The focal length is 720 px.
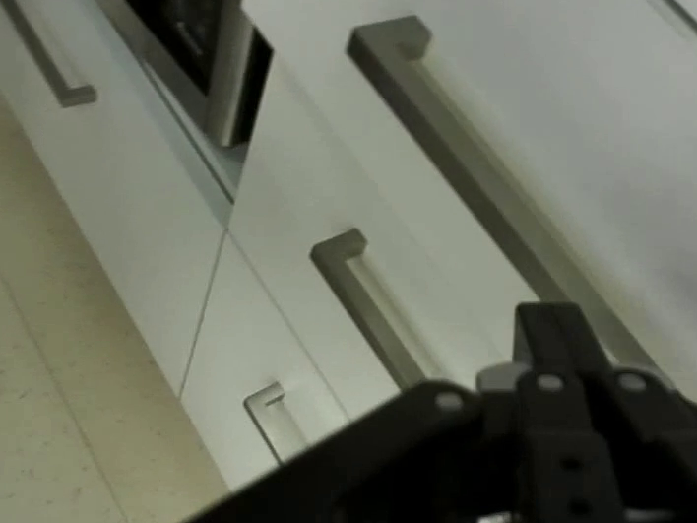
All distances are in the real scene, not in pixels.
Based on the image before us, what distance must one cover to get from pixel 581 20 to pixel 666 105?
4.2 cm

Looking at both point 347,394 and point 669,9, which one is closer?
point 669,9

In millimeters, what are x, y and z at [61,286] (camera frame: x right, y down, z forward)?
(-398, 35, 1051)

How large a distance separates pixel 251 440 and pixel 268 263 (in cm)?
26.6

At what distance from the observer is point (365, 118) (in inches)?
13.76

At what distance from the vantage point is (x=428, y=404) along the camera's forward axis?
0.383 ft

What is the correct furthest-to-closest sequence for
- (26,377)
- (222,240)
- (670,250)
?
(26,377)
(222,240)
(670,250)

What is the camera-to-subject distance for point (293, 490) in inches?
3.88

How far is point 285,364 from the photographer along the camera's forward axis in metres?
0.620

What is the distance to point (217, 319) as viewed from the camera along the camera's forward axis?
72.4cm

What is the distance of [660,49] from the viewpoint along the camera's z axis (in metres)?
0.223

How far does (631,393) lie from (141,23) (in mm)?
597

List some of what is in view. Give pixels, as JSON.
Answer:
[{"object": "silver bar handle", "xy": [458, 157]}]

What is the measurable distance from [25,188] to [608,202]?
40.75 inches

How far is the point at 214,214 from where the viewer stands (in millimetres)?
639

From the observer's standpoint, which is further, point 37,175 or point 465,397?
point 37,175

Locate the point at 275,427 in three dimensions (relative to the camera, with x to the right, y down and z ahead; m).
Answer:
(-0.064, 0.147, 0.645)

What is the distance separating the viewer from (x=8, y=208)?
109.0 centimetres
